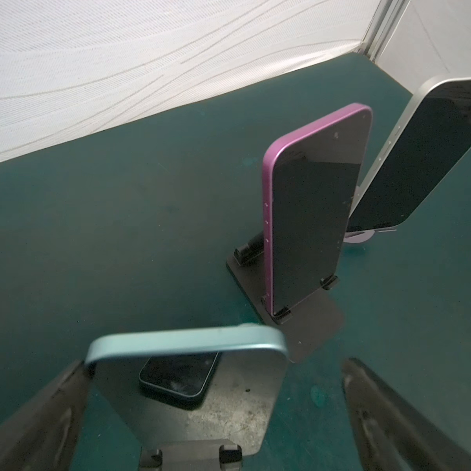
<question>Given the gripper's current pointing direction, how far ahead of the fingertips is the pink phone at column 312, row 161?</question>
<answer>roughly 2.9 inches</answer>
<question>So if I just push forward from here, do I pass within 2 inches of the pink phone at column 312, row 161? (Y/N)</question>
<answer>N</answer>
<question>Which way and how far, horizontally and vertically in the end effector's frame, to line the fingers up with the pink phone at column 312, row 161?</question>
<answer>right: 2.1 inches, then up: 2.1 inches</answer>
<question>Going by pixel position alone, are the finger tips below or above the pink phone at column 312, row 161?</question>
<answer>below</answer>
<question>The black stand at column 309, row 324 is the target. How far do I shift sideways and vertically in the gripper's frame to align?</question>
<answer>right: 3.7 inches, then down: 4.1 inches</answer>
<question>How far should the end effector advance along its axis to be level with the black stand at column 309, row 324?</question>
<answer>roughly 4.8 inches</answer>
